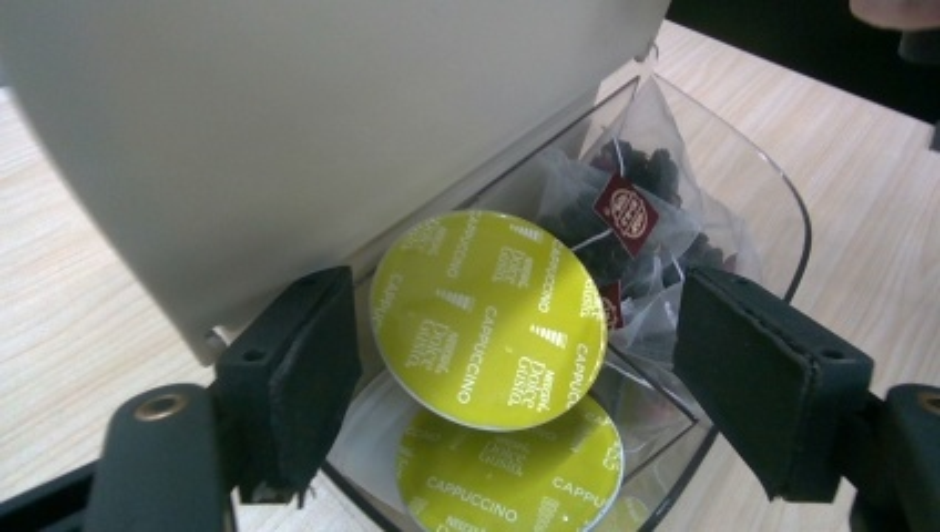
Q: Tell me if the tilted green-foil cappuccino capsule would slide into a 2.4cm opening without touching the sides.
A: No
